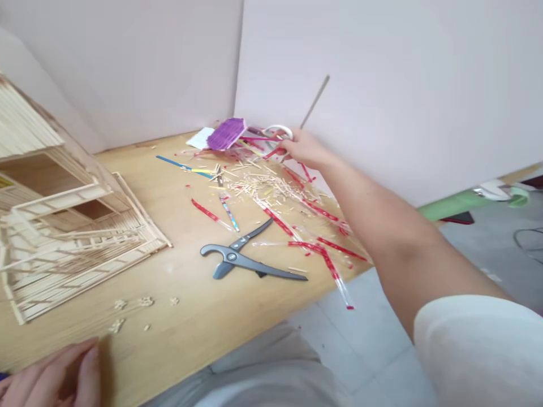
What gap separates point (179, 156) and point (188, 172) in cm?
8.5

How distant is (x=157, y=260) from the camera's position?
0.290 metres

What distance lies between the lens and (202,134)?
20.57 inches

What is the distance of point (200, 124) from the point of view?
0.550m

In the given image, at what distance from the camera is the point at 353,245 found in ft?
1.325

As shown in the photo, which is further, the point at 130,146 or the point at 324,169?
the point at 130,146

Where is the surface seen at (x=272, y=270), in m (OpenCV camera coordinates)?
(-0.001, 0.155, 0.316)

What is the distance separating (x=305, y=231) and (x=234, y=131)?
36.1 centimetres

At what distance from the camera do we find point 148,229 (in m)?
0.312

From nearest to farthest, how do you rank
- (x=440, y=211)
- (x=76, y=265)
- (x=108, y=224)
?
(x=76, y=265) → (x=108, y=224) → (x=440, y=211)

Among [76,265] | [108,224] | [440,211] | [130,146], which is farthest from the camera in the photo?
[130,146]

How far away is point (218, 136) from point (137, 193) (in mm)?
294

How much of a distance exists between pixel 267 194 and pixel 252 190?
0.038m

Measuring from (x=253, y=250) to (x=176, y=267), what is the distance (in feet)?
0.481

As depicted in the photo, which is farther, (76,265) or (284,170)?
(284,170)

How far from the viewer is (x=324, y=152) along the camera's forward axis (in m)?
0.328

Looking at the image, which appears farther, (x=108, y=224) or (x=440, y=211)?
(x=440, y=211)

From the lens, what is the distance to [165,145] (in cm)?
47.1

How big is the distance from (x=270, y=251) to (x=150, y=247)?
0.226 metres

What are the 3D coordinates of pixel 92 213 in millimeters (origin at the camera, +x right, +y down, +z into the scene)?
(-372, 29, 304)

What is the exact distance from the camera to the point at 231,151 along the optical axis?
0.504 metres

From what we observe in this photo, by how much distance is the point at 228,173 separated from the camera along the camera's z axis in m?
0.452

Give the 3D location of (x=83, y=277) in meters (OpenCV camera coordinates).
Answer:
(-0.311, 0.164, 0.240)
